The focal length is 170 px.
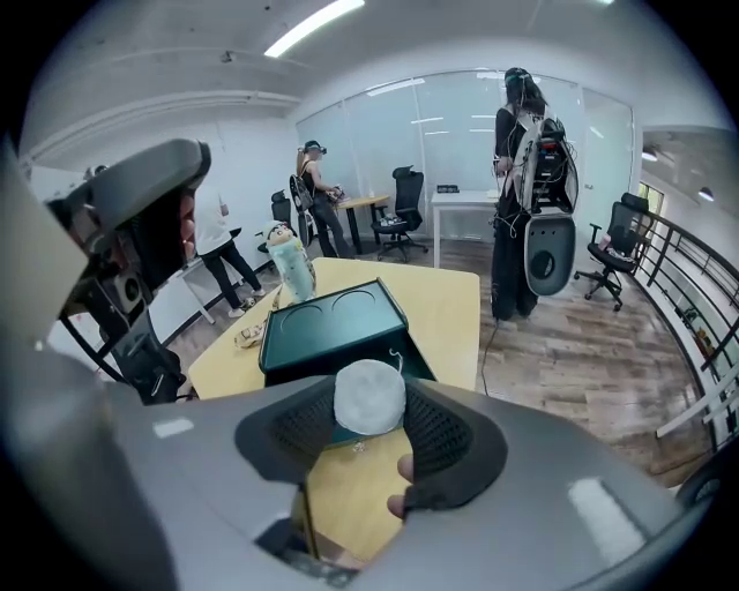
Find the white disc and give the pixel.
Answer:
[371,395]

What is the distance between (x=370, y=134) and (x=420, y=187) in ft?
4.055

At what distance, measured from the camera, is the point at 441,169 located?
1889 millimetres

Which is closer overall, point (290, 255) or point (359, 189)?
point (290, 255)

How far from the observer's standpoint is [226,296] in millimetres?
1515

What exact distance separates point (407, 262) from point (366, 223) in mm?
1194

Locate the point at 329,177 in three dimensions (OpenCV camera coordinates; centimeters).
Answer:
(-73.4, -195.5, 259.7)

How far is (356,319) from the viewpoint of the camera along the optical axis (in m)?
0.276

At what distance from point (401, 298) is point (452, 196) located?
5.162 feet

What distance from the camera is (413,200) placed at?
1825mm

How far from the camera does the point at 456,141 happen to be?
1.602m

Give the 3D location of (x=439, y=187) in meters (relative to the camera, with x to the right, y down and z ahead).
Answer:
(0.778, -1.219, 1.777)

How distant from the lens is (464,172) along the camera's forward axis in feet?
5.885

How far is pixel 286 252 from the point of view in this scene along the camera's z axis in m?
0.359

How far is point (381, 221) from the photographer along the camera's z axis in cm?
192.7

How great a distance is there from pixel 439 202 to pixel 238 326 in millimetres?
1528

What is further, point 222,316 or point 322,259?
point 222,316
